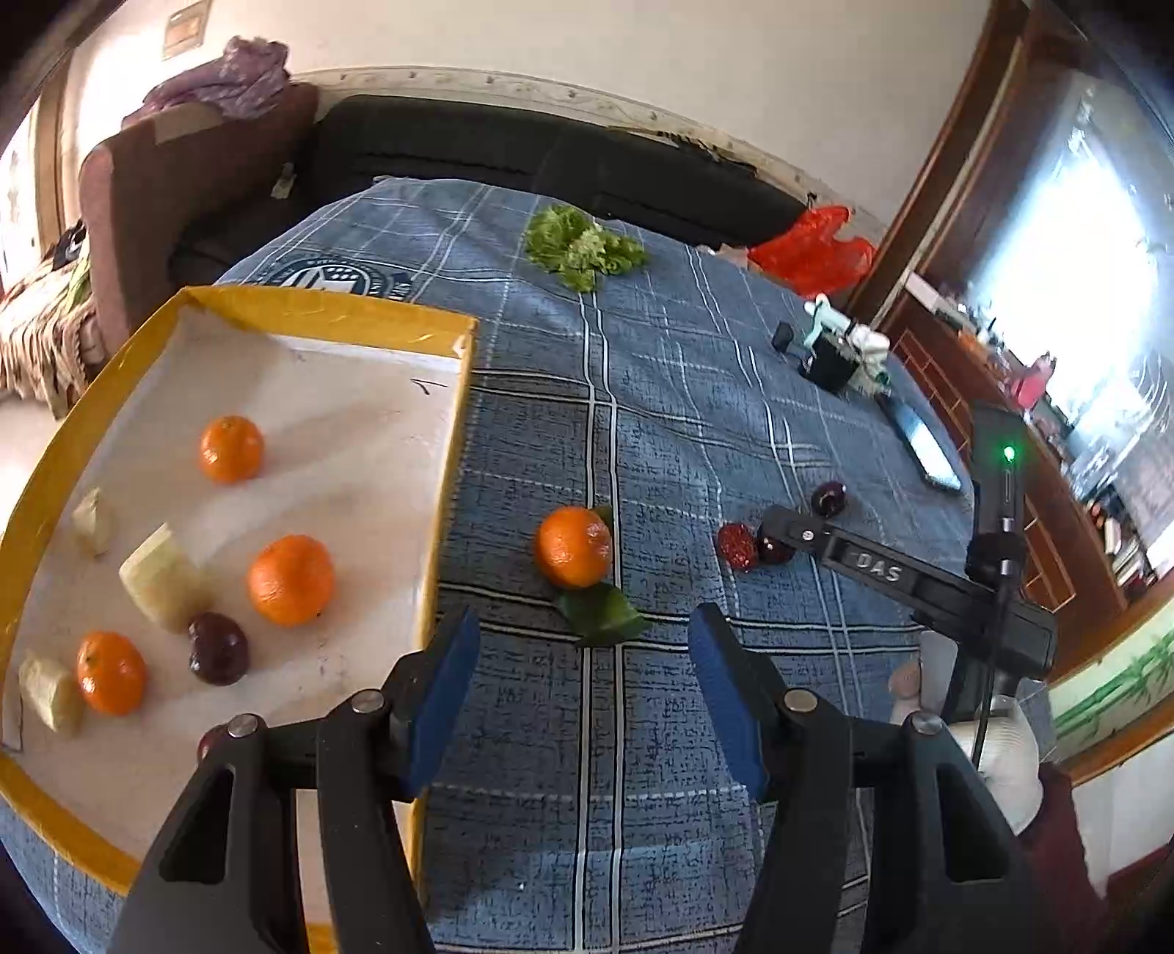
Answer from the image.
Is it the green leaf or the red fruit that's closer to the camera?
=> Looking at the green leaf and the red fruit, the camera sits closer to the green leaf.
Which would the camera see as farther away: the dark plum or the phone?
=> Between the dark plum and the phone, the greater distance from the camera belongs to the phone.
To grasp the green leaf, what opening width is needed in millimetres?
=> Side to side, the width of the green leaf is about 28 mm.
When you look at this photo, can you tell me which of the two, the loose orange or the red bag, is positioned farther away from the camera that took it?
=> Looking at the loose orange and the red bag, the one further back is the red bag.
